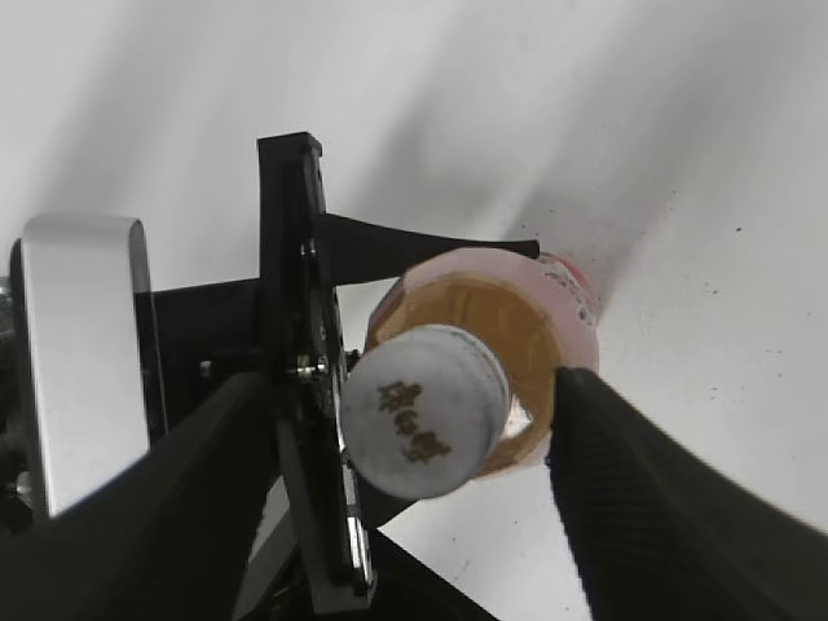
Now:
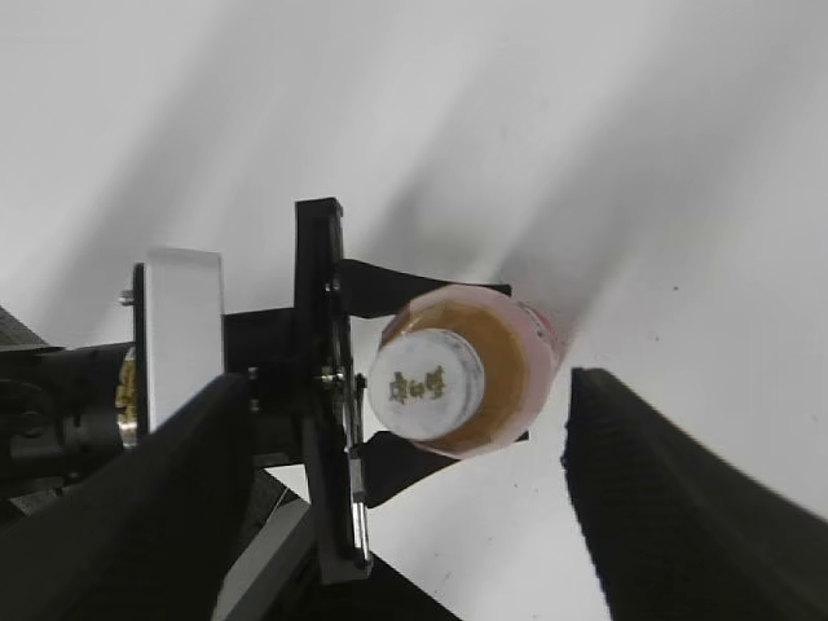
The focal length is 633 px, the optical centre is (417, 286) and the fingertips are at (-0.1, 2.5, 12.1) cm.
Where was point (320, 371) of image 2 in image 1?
[295, 363]
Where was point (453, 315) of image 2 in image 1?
[461, 297]
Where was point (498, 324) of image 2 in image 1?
[524, 306]
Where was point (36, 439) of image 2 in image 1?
out of view
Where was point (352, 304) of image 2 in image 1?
[334, 273]
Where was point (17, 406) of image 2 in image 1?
out of view
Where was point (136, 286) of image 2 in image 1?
[13, 271]
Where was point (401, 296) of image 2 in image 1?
[400, 259]
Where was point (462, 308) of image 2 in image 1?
[474, 285]
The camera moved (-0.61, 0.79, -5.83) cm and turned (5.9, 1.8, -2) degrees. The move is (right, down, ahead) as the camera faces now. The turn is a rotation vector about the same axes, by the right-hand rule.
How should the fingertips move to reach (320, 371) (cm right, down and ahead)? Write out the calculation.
Same point in image 1: (295, 363)
Lens distortion: small
Without the rotation = (295, 363) rotated by (-5.9, -1.8, 2) degrees = (268, 426)
Disparity in y = 426 − 371 = 55 px
Pixels from centre = 426 − 286 = 140 px
Depth = (focal length × move down − pixels from centre × move ahead) / disparity = (633 × 0.79 − 140 × (-5.83)) / 55 = (500.07 − (-816.2)) / 55 = 1316.27 / 55 = 23.9 cm
Right of the camera = (x − centre x) × depth / focal length = (320 − 417) × 23.9 / 633 = -3.7 cm
Down from the camera = (y − centre y) × depth / focal length = (371 − 286) × 23.9 / 633 = 3.2 cm
Offset = (right, down, depth) − fingertips = (-3.7, 3.2, 23.9) − (-0.1, 2.5, 12.1) = (-3.6, 0.7, 11.8) cm
If I closed now, would that point be between the fingertips? no
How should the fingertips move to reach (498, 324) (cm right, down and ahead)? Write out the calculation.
Same point in image 1: (524, 306)
Lens distortion: small
Without the rotation = (524, 306) rotated by (-5.9, -1.8, 2) degrees = (503, 375)
Disparity in y = 375 − 324 = 51 px
Pixels from centre = 375 − 286 = 89 px
Depth = (focal length × move down − pixels from centre × move ahead) / disparity = (633 × 0.79 − 89 × (-5.83)) / 51 = (500.07 − (-518.87)) / 51 = 1018.94 / 51 = 20.0 cm
Right of the camera = (x − centre x) × depth / focal length = (498 − 417) × 20.0 / 633 = 2.6 cm
Down from the camera = (y − centre y) × depth / focal length = (324 − 286) × 20.0 / 633 = 1.2 cm
Offset = (right, down, depth) − fingertips = (2.6, 1.2, 20.0) − (-0.1, 2.5, 12.1) = (2.7, -1.3, 7.9) cm
If I closed now, would that point be between the fingertips? no
